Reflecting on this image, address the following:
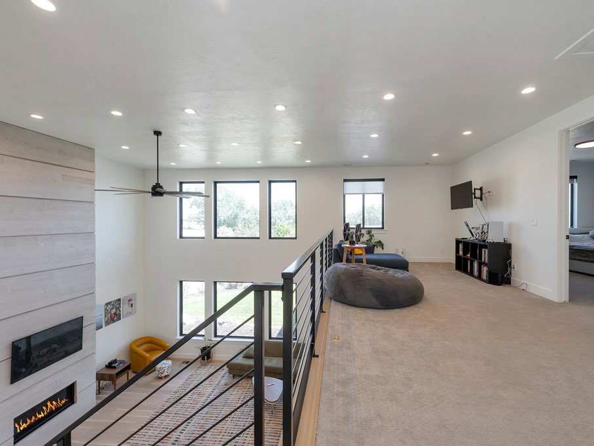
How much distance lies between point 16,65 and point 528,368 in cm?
485

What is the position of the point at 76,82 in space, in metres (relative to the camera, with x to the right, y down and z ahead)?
(-2.19, -1.40, 2.73)

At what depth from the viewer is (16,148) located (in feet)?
13.3

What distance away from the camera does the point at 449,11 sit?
1.89m

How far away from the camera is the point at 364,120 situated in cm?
395

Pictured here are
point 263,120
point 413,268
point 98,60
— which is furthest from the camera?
point 413,268

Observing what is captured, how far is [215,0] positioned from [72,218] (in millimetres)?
4958

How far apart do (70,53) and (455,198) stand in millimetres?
6781

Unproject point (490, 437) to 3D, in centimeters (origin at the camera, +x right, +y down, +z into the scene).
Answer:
(97, 107, 145)

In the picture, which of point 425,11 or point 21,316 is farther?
point 21,316

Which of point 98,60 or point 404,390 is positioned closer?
point 404,390

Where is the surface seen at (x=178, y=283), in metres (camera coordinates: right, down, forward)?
(-3.33, 1.69, 7.77)

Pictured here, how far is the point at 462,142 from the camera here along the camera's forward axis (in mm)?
5215

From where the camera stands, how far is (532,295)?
4160 mm

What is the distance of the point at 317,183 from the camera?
7597 mm

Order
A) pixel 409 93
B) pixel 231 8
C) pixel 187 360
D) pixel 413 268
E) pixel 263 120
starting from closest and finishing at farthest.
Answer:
pixel 231 8 < pixel 409 93 < pixel 263 120 < pixel 413 268 < pixel 187 360

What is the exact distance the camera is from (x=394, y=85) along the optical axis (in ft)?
9.58

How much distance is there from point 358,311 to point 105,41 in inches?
140

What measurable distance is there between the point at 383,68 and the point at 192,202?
664 centimetres

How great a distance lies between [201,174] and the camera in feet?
25.5

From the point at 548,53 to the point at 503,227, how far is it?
131 inches

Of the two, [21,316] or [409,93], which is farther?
[21,316]

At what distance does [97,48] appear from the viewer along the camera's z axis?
2.20 metres
